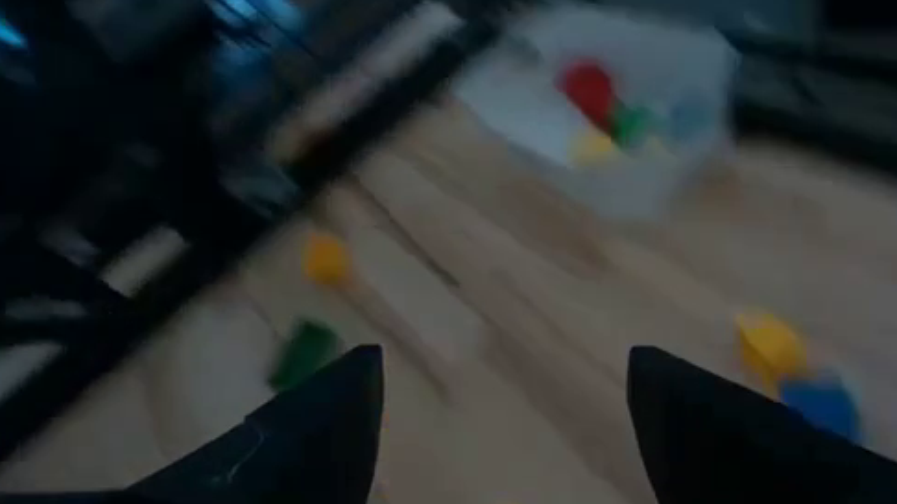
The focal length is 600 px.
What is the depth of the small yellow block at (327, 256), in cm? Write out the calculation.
Real size ≈ 4.7 cm
Opposite edges: (327, 235), (327, 285)
Size in pixels = 285 - 235 = 50 px
Distance from the camera = focal length * real size / size in pixels = 600 * 4.7 / 50 = 56.4 cm
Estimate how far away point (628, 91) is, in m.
0.54
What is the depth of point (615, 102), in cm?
50.5
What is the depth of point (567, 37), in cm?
55.9
